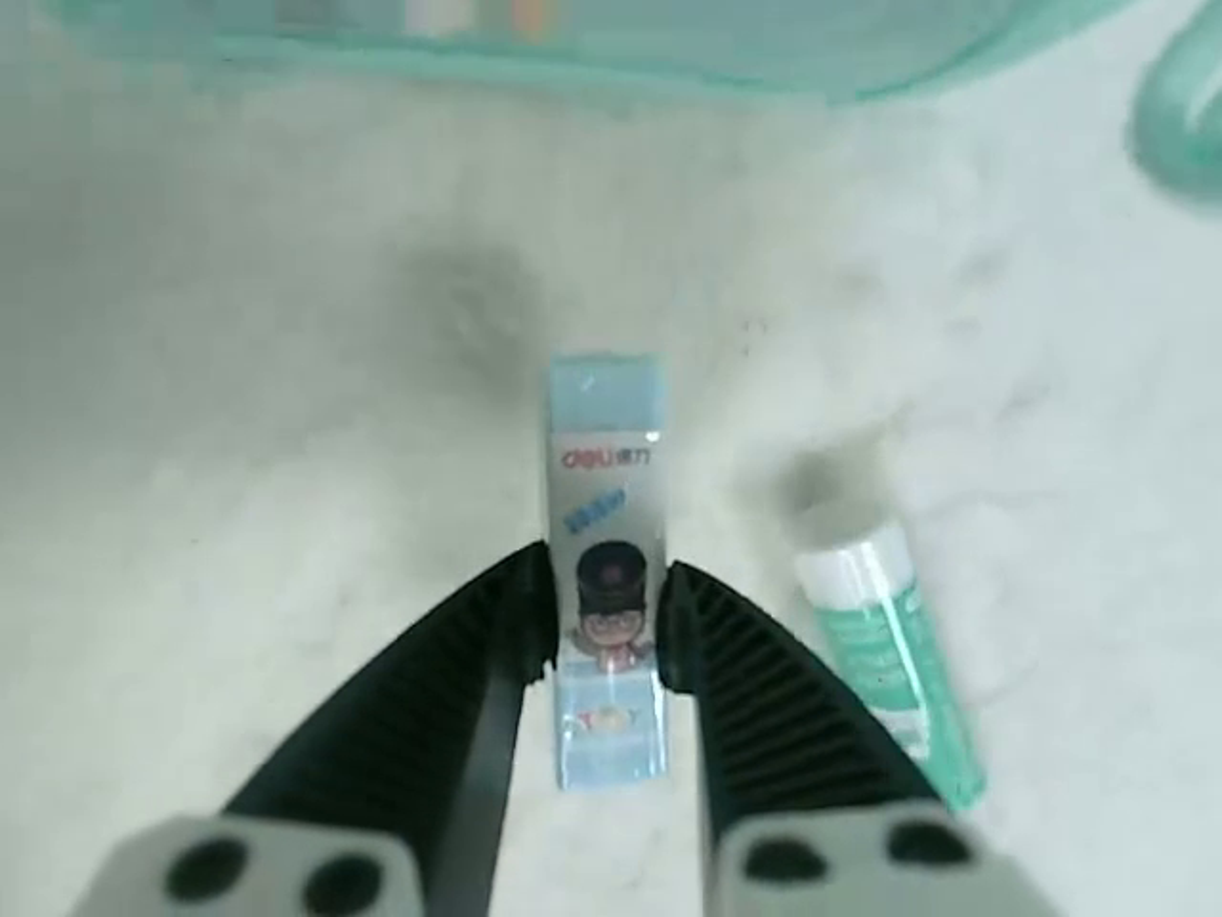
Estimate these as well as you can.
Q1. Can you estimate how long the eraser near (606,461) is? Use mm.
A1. Approximately 69 mm.

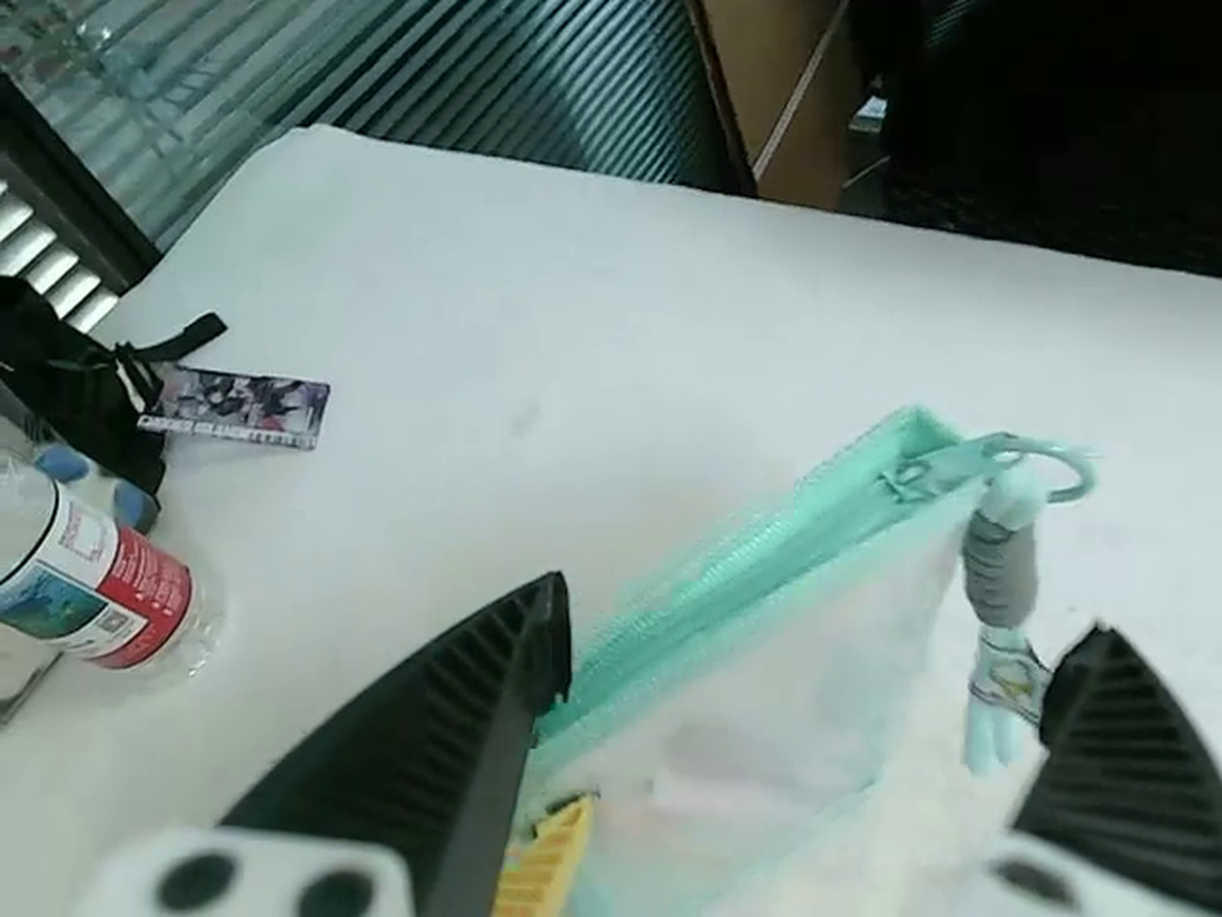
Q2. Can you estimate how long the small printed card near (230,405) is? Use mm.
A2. Approximately 108 mm.

